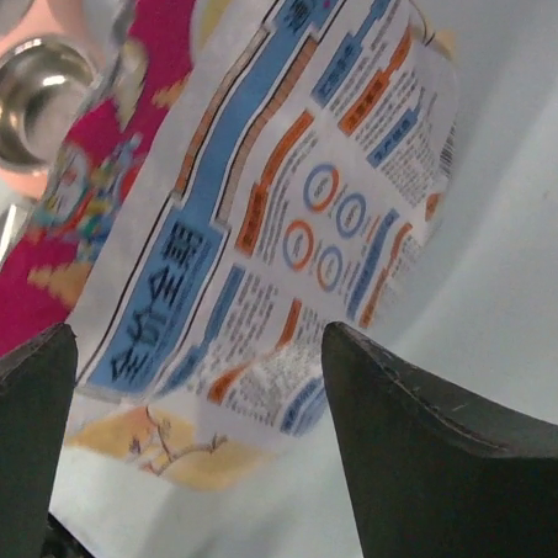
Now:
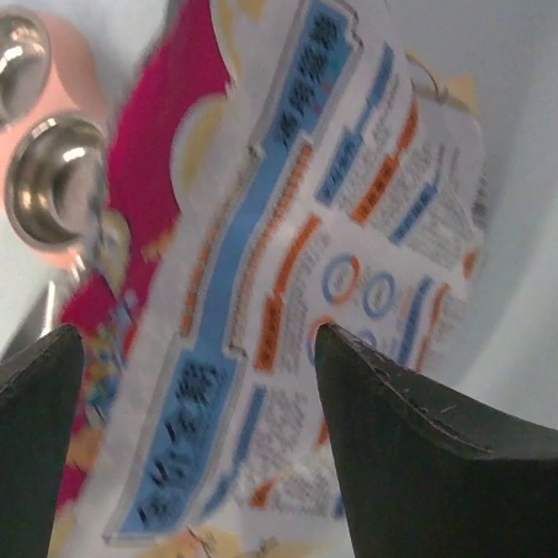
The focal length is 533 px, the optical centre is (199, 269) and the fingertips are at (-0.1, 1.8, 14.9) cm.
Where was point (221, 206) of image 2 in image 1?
[228, 74]
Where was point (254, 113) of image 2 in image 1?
out of view
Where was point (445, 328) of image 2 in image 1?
[401, 266]
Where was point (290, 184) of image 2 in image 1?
[291, 71]
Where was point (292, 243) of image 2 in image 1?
[284, 134]
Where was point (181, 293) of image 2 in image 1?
[180, 152]
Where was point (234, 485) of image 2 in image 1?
[202, 363]
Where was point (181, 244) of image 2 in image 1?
[187, 101]
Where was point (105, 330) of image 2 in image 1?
[108, 163]
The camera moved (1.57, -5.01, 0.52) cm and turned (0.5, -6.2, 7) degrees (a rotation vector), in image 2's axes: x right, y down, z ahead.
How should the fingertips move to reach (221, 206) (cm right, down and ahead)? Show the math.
Same point in image 1: (228, 74)
Lens distortion: small
With the camera's turn undone = (228, 74) rotated by (-0.5, 6.2, -7) degrees = (262, 72)
Shift in y = 72 - 206 = -134 px
Pixels from centre = 72 - 269 = -197 px
Depth = (focal length * move down - pixels from centre * move ahead) / shift = (533 * (-5.01) - (-197) * 0.52) / (-134) = (-2670.33 - (-102.44)) / (-134) = -2567.89 / (-134) = 19.2 cm
Right of the camera = (x - centre x) * depth / focal length = (221 - 199) * 19.2 / 533 = 0.8 cm
Down from the camera = (y - centre y) * depth / focal length = (206 - 269) * 19.2 / 533 = -2.3 cm
Offset = (right, down, depth) - fingertips = (0.8, -2.3, 19.2) - (-0.1, 1.8, 14.9) = (0.9, -4.1, 4.3) cm
Is that point where the fingertips would close? no
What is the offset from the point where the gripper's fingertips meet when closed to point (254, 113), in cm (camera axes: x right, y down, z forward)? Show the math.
Same point in image 1: out of view, so can't triangulate
Depth ≈ 18.3 cm
Right of the camera = (x - centre x) * depth / focal length = (254 - 199) * 18.3 / 533 = 1.9 cm
Down from the camera = (y - centre y) * depth / focal length = (113 - 269) * 18.3 / 533 = -5.4 cm
Offset = (right, down, depth) - fingertips = (1.9, -5.4, 18.3) - (-0.1, 1.8, 14.9) = (2.0, -7.2, 3.4) cm
Is that point where the fingertips would close? no
